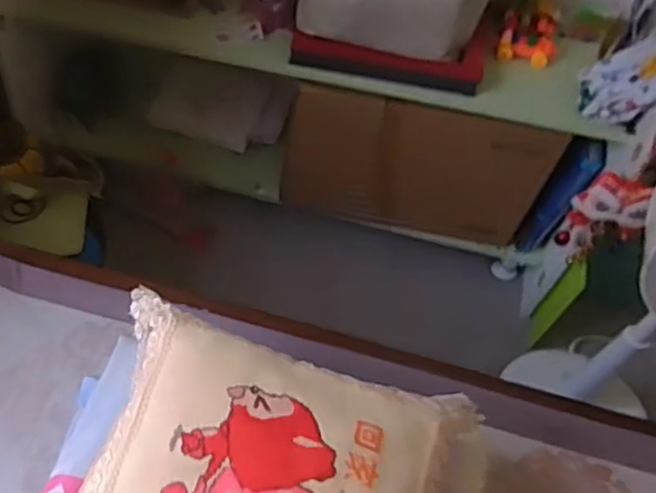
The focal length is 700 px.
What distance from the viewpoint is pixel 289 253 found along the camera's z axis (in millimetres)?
1836

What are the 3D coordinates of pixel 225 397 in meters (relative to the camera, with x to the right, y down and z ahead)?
(-0.112, 0.161, 0.728)

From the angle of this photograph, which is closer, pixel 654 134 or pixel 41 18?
pixel 654 134

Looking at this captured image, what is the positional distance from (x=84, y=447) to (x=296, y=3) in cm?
98.7

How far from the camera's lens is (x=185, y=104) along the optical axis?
5.558 feet

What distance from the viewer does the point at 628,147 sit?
4.637 ft

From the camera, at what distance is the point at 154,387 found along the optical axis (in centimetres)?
73.3

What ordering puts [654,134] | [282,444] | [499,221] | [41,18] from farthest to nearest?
[499,221] > [41,18] > [654,134] > [282,444]

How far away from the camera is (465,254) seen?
1.787 metres

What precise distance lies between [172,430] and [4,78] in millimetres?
1093

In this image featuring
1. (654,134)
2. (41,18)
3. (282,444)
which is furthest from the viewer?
(41,18)

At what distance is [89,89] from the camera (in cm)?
161.8

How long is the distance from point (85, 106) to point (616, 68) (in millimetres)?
1092

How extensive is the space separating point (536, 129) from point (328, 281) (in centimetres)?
63.1

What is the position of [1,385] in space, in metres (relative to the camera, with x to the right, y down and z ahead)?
(-0.470, 0.201, 0.917)

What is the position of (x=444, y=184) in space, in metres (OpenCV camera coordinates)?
(0.227, -0.128, 1.608)

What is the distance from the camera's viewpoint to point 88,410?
0.809 metres

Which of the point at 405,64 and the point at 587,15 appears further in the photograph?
the point at 587,15

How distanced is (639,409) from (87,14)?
1432 millimetres

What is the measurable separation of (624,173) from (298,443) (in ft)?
2.992

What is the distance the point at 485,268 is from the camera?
5.885 ft

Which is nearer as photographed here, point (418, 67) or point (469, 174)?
point (418, 67)

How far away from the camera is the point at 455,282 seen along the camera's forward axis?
1812 millimetres
